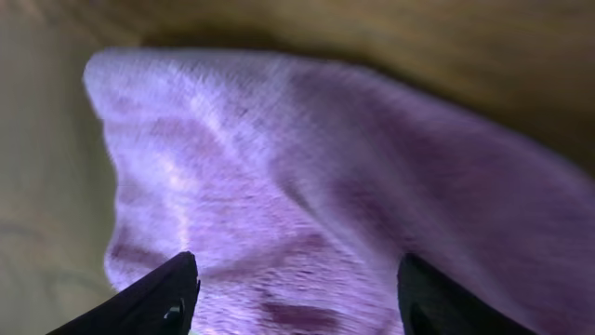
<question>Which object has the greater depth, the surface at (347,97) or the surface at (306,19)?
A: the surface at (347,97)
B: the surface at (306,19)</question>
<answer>B: the surface at (306,19)</answer>
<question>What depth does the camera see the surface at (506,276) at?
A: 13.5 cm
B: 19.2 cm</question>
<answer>A: 13.5 cm</answer>
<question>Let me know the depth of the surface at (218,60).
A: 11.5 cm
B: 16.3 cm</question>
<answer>B: 16.3 cm</answer>
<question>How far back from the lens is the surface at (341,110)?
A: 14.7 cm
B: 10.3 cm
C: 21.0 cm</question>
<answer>A: 14.7 cm</answer>
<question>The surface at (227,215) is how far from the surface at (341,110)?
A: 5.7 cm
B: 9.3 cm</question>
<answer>B: 9.3 cm</answer>
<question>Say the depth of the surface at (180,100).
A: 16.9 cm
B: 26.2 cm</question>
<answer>A: 16.9 cm</answer>
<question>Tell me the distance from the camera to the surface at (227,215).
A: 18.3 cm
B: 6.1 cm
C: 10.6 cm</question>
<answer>A: 18.3 cm</answer>
